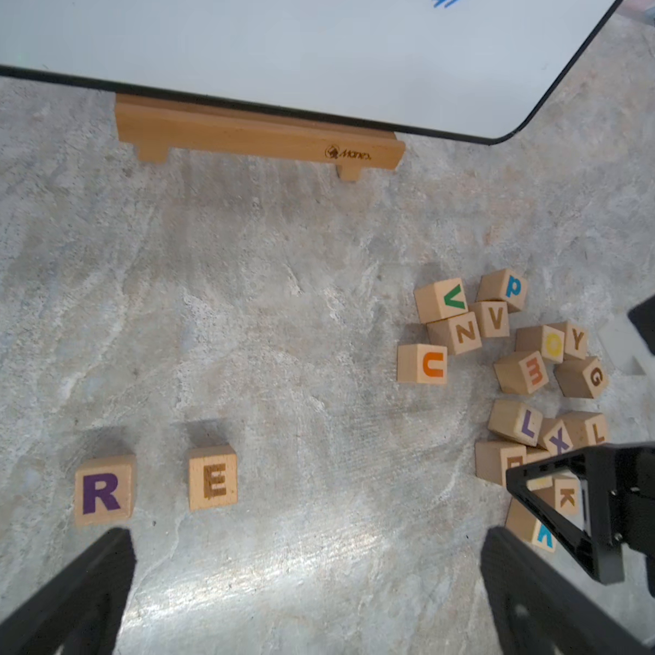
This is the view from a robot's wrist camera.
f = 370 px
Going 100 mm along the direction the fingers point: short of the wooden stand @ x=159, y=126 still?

yes

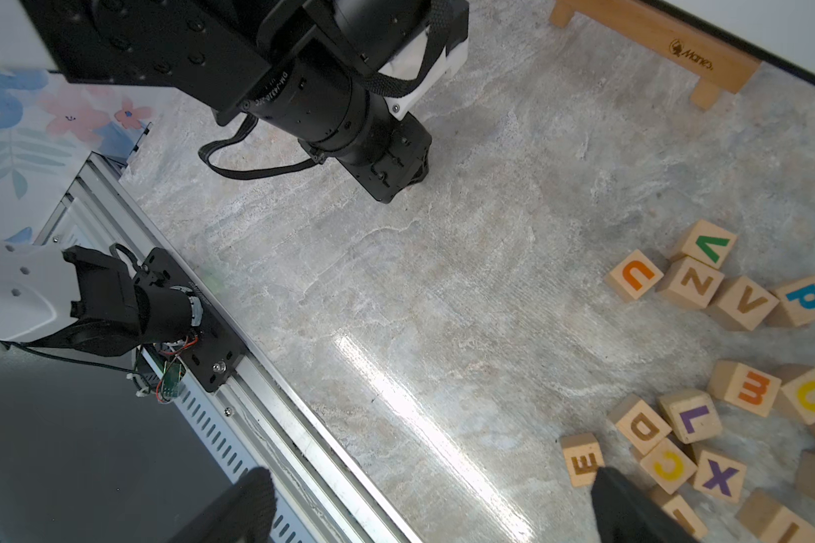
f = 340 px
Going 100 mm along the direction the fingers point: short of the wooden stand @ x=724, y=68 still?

yes

